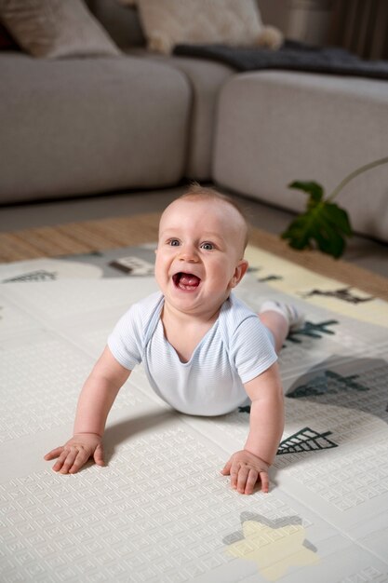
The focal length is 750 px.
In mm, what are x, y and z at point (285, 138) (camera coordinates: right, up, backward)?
(281, 472, -2328)

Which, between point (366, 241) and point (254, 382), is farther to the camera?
point (366, 241)

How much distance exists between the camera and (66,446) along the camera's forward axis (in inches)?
40.1

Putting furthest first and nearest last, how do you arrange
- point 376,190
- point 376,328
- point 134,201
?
1. point 134,201
2. point 376,190
3. point 376,328

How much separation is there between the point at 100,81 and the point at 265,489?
5.67 feet

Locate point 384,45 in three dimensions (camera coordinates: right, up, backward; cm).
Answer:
(111, 143, -439)

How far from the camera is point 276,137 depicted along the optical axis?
92.8 inches

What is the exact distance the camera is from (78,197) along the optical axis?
2488 mm

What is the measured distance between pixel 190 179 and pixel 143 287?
1109 millimetres

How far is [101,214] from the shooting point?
91.8 inches

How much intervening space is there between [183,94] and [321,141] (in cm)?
59

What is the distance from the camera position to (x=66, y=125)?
7.60 ft

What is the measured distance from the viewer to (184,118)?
260 centimetres

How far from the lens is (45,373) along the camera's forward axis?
1254 mm

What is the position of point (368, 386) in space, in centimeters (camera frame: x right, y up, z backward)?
(30, -16, -129)

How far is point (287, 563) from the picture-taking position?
2.75 ft

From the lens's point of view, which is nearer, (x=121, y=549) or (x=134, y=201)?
(x=121, y=549)

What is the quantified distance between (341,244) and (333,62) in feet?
3.49

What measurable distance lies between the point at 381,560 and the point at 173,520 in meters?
0.24

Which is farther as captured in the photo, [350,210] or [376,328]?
[350,210]

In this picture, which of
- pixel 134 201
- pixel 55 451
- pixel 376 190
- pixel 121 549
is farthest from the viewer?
pixel 134 201

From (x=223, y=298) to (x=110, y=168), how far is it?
1498 millimetres

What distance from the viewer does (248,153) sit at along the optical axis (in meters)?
2.47
